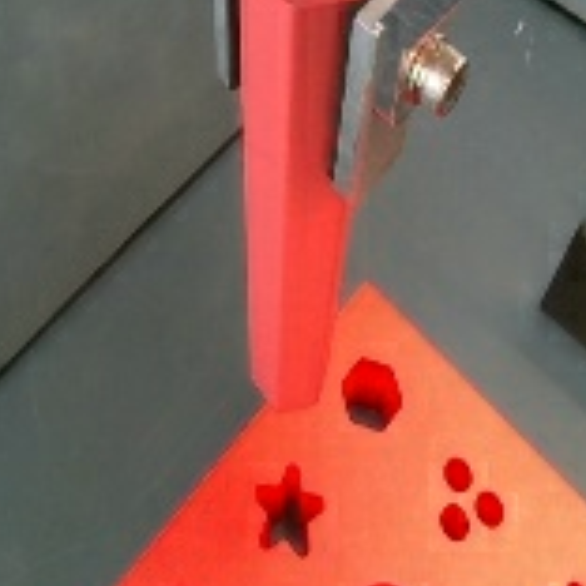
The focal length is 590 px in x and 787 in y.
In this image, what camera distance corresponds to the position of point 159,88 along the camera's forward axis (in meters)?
0.442

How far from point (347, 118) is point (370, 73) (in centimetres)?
1.3

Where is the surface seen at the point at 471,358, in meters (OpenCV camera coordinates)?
(0.122, 0.033, 0.413)

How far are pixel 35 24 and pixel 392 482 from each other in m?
0.310

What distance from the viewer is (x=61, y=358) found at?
41.1 centimetres

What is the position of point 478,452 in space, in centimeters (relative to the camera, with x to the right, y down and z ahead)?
(10.3, 6.6, 33.6)

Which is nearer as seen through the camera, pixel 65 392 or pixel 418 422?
pixel 418 422

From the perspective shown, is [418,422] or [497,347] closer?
[418,422]

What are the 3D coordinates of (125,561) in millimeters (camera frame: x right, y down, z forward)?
(-100, 120, 358)

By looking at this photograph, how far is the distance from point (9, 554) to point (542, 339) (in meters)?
0.364

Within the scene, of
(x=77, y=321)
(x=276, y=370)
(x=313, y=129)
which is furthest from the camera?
(x=77, y=321)

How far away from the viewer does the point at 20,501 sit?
0.371 meters

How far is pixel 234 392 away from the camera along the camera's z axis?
1.321 ft

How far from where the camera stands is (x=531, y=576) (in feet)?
1.021

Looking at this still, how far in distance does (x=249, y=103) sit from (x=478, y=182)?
1.213 feet

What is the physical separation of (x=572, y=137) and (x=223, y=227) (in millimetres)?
297

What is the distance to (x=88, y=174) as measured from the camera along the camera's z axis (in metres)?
0.416

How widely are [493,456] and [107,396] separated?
0.246 meters

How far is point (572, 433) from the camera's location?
393 millimetres

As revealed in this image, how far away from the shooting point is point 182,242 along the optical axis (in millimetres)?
452

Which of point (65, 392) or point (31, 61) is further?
point (65, 392)

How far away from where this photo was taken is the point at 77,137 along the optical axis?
1.331 feet

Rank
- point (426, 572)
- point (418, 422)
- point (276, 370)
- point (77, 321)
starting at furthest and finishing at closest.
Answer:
1. point (77, 321)
2. point (418, 422)
3. point (426, 572)
4. point (276, 370)
